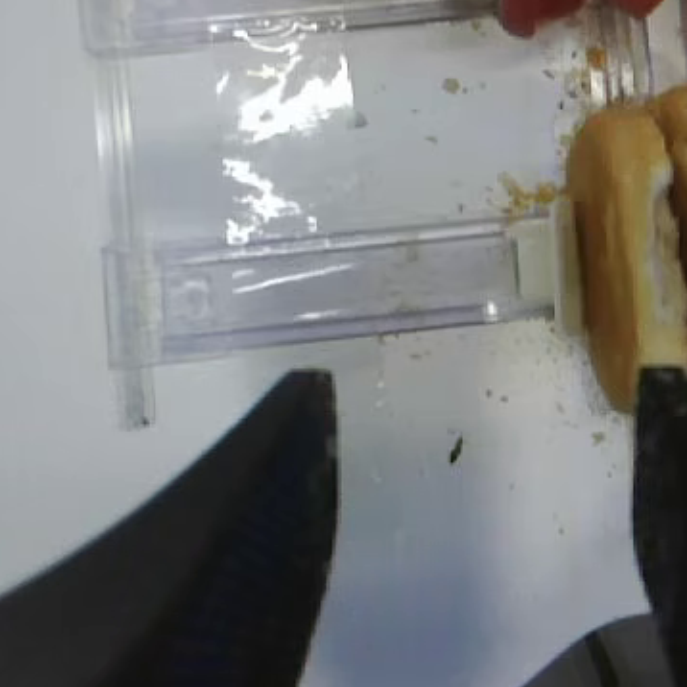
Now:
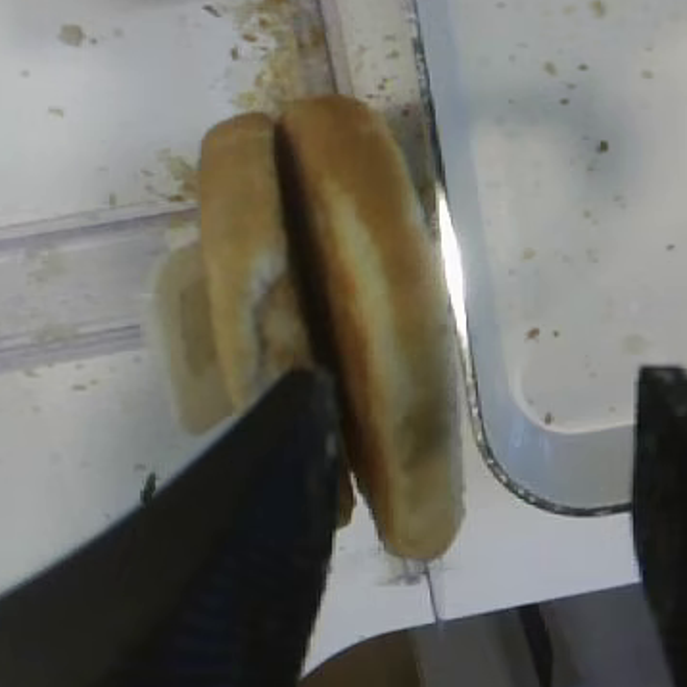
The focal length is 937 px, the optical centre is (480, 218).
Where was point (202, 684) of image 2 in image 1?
on the gripper
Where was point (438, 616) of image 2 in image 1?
hidden
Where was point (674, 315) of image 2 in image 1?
out of view
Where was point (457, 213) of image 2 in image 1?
out of view
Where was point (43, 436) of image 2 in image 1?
[380, 393]
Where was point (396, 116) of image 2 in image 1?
hidden
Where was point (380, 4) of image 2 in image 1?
[669, 77]
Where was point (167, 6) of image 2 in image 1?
[518, 70]
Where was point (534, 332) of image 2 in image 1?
out of view
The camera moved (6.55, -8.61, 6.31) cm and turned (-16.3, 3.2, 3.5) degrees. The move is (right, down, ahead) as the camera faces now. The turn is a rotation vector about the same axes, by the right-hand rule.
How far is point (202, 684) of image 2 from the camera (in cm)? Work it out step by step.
In image 1: it moves with the camera, so can't triangulate
Depth by eye ≈ 6.7 cm
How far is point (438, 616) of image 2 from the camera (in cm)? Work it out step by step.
In image 1: hidden, so can't triangulate
Depth by eye ≈ 27.1 cm
